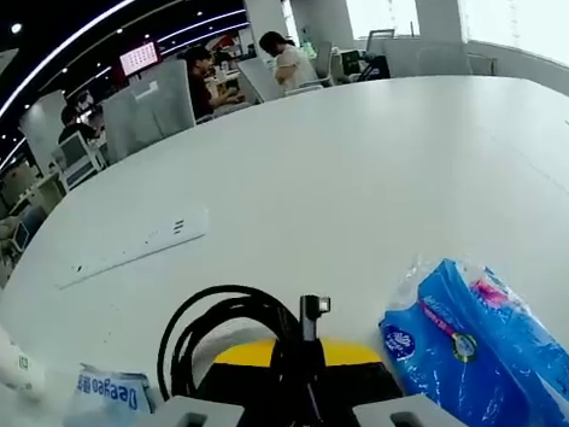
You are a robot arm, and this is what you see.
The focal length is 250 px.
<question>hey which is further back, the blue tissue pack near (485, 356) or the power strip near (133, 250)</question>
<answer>The power strip.</answer>
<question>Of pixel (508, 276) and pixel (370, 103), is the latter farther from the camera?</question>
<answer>Yes.</answer>
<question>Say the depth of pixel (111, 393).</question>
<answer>12.3cm.</answer>
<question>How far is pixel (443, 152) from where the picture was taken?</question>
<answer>30.9cm.</answer>
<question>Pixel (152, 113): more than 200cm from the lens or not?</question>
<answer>No.</answer>
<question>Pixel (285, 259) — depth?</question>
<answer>22.7cm.</answer>
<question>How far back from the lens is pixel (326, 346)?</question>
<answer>9.6cm.</answer>
